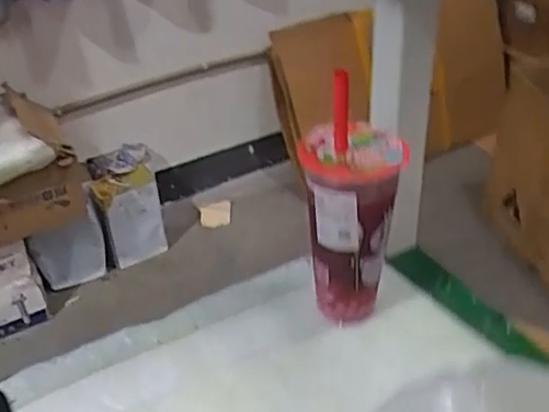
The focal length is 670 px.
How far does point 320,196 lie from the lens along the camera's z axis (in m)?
0.562

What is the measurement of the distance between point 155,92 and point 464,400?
5.613 ft

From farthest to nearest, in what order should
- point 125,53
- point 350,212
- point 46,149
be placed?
point 125,53, point 46,149, point 350,212

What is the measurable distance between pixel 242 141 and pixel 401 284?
151.5 cm

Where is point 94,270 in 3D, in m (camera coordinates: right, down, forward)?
(-0.517, 0.184, 1.890)

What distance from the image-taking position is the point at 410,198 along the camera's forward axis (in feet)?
2.343

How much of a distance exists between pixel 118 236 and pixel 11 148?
0.508m

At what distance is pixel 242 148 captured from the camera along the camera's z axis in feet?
6.991

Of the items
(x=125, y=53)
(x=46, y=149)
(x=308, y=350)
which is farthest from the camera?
(x=125, y=53)

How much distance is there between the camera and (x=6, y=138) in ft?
4.754

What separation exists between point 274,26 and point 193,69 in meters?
0.260

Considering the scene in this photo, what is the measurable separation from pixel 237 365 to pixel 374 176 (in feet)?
0.713

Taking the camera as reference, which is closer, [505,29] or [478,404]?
[478,404]

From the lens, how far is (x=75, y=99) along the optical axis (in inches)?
72.71

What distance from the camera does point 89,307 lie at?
1.919 metres

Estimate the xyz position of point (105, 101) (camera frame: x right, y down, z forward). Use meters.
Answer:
(-0.483, -0.300, 1.893)

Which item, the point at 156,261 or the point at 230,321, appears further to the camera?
the point at 156,261

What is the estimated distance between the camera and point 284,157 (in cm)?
219.5

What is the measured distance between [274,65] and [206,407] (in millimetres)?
1454

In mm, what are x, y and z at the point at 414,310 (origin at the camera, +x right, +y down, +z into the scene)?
(132, 99, 646)

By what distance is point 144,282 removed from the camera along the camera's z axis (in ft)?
6.341

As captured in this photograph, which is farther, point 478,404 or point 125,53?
point 125,53

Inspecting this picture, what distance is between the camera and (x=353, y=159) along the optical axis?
56.8cm
